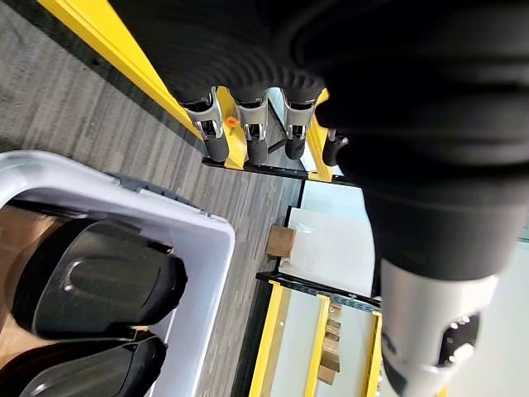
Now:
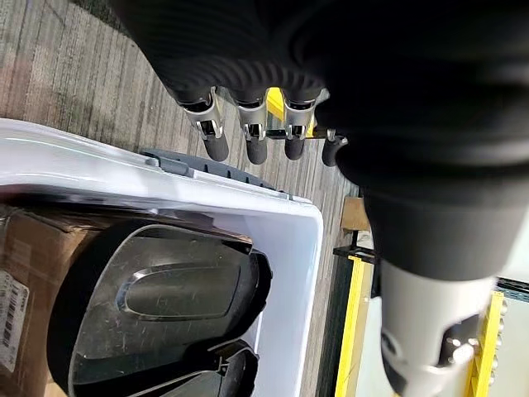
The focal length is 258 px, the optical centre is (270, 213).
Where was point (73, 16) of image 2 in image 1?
[32, 36]
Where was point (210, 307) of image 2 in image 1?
[131, 296]
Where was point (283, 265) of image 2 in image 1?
[199, 272]
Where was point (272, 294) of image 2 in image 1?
[185, 296]
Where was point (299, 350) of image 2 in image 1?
[204, 342]
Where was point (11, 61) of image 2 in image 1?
out of view
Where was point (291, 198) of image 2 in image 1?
[209, 216]
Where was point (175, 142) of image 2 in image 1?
[110, 156]
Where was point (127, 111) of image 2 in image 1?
[68, 123]
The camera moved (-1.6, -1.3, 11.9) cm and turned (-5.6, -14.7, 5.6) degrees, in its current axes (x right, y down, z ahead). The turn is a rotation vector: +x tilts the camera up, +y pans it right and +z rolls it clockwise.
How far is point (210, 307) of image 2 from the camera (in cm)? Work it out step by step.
In image 1: (131, 296)
Lens distortion: small
Without the rotation = (131, 296) rotated by (5.6, 14.7, -5.6) degrees = (216, 271)
Parallax in y = 271 − 307 = -36 px
Pixels from centre = 271 − 213 = 58 px
Depth = (focal length × move down − pixels from centre × move ahead) / parallax = (258 × (-1.3) − 58 × 11.9) / (-36) = (-335.4 − 690.2) / (-36) = -1025.6 / (-36) = 28.5 cm
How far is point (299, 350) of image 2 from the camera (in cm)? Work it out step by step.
In image 1: (204, 342)
Lens distortion: small
Without the rotation = (204, 342) rotated by (5.6, 14.7, -5.6) degrees = (284, 311)
Parallax in y = 311 − 350 = -39 px
Pixels from centre = 311 − 213 = 98 px
Depth = (focal length × move down − pixels from centre × move ahead) / parallax = (258 × (-1.3) − 98 × 11.9) / (-39) = (-335.4 − 1166.2) / (-39) = -1501.6 / (-39) = 38.5 cm
